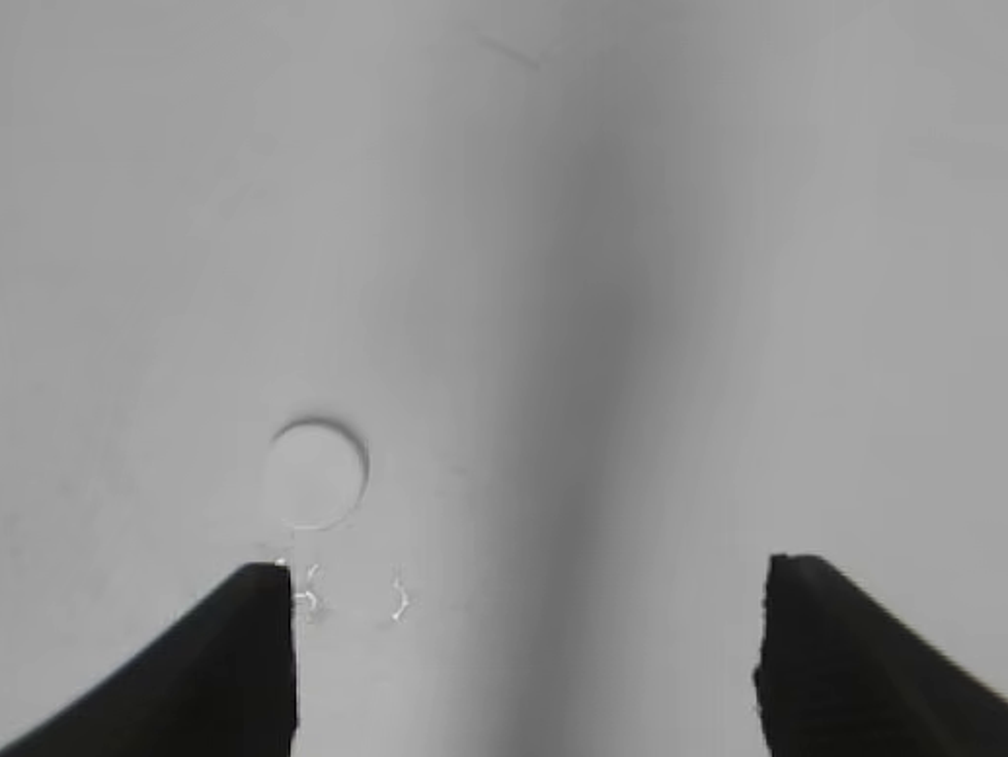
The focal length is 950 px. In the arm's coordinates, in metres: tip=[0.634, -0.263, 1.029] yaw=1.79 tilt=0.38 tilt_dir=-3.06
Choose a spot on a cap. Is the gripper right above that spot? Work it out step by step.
Cap: pixel (320, 475)
Where the gripper would land: (488, 470)
Gap right in the image ≈ -0.063 m
Gap up in the image ≈ 0.000 m
Image right, in the arm's axes = (cos(yaw), sin(yaw)) = (cos(1.79), sin(1.79)) = (-0.217, 0.976)
Image up, in the arm's axes = (-sin(yaw), cos(yaw)) = (-0.976, -0.217)
Move = gap right × image right + gap up × image up = -0.063 × (-0.217, 0.976) + 0.000 × (-0.976, -0.217) = (0.014, -0.061) m
Goal = tip + move = (0.634, -0.263) + (0.014, -0.061) = (0.648, -0.324) m
Length of the move = √(0.014² + (-0.061)²) = 0.063 m
Lined up (within 0.02 m)? 0.063 ≥ 0.02, so no
